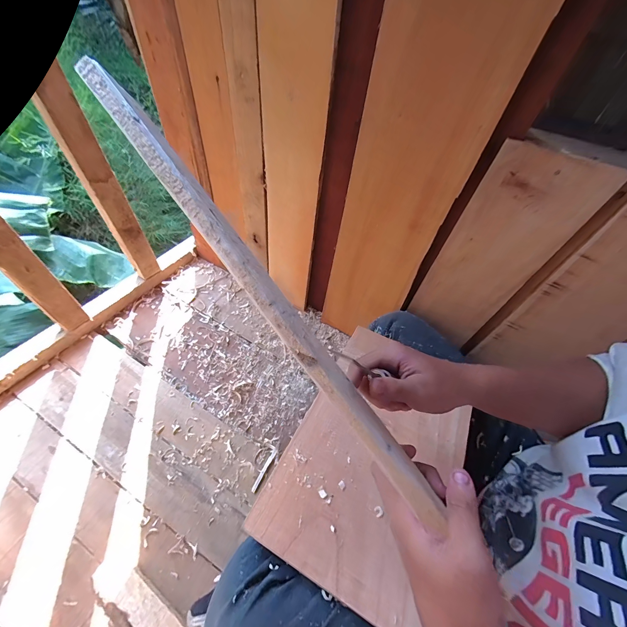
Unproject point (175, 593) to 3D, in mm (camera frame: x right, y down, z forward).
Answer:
(-208, 424, 428)

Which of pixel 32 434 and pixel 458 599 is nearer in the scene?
pixel 458 599

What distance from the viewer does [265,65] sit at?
1.375 feet

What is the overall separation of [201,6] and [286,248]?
1.277ft

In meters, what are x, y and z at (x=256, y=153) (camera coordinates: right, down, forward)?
(-0.106, -0.296, 0.529)

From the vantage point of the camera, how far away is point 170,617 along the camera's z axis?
0.393m

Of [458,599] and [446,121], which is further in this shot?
[446,121]

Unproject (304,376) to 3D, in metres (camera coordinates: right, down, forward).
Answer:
(-0.021, 0.144, 0.654)

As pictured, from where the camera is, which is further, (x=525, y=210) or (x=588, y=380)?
(x=525, y=210)

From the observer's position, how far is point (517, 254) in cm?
41.1

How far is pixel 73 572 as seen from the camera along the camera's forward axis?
17.01 inches

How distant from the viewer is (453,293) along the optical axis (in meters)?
0.515

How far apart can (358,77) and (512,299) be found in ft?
1.309

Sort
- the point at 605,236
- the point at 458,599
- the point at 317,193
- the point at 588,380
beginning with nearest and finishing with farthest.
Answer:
the point at 458,599, the point at 588,380, the point at 605,236, the point at 317,193

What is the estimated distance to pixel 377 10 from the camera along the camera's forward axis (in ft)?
1.058

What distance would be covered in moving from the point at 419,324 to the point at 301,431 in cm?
29.9

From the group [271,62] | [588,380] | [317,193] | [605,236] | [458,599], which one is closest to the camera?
[458,599]

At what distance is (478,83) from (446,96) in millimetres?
39

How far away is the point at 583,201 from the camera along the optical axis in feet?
1.111

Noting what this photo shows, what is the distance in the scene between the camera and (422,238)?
0.465 m

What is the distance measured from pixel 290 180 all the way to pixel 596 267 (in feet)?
1.558

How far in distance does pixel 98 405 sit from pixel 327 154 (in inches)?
25.71

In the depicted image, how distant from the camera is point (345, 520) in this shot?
31.4cm
